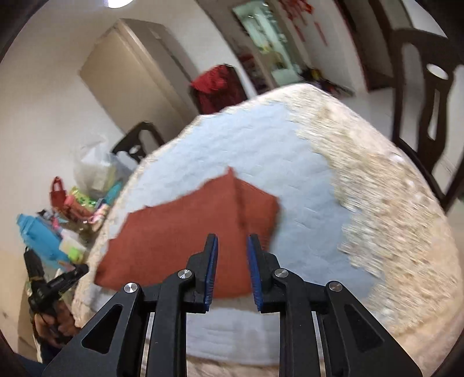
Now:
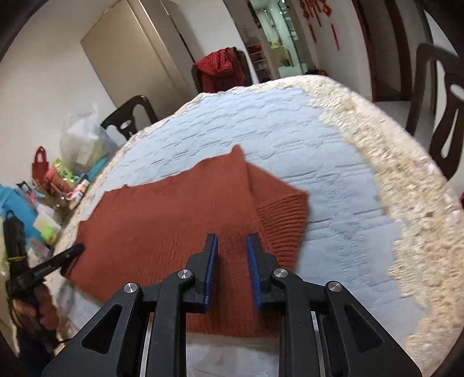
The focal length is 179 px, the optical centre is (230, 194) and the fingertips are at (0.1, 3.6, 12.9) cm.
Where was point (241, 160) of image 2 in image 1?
[233, 179]
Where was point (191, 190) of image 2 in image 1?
[199, 205]
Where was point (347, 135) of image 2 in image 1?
[316, 145]
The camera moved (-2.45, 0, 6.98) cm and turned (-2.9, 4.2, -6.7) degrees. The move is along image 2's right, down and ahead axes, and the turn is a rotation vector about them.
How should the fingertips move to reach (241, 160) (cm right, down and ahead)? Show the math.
In image 1: (233, 179)
Lens distortion: small
With the camera's turn undone = (233, 179) rotated by (2.9, -4.2, 6.7) degrees = (222, 170)
Shift in x = 222 - 241 = -19 px
Pixels from centre = 222 - 230 = -8 px
Depth = (focal length * move right - pixels from centre * move ahead) / shift = (179 * (-2.45) - (-8) * 6.98) / (-19) = (-438.55 - (-55.84)) / (-19) = -382.71 / (-19) = 20.1 cm
Right of the camera = (x - centre x) * depth / focal length = (241 - 230) * 20.1 / 179 = 1.2 cm
Down from the camera = (y - centre y) * depth / focal length = (160 - 194) * 20.1 / 179 = -3.8 cm
From the fingertips = (right, down, depth) - fingertips = (1.2, -3.8, 20.1) - (0.1, 3.6, 12.9) = (1.1, -7.4, 7.2) cm
Between the fingers? no
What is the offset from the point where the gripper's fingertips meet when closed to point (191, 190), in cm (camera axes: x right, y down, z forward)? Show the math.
In image 1: (199, 205)
Lens distortion: small
With the camera's turn undone = (199, 205) rotated by (2.9, -4.2, 6.7) degrees = (185, 192)
Shift in x = 185 - 191 = -6 px, too small to triangulate
Estimated depth: about 20.4 cm
Right of the camera = (x - centre x) * depth / focal length = (191 - 230) * 20.4 / 179 = -4.4 cm
Down from the camera = (y - centre y) * depth / focal length = (190 - 194) * 20.4 / 179 = -0.5 cm
From the fingertips = (right, down, depth) - fingertips = (-4.4, -0.5, 20.4) - (0.1, 3.6, 12.9) = (-4.5, -4.1, 7.5) cm
Between the fingers? no
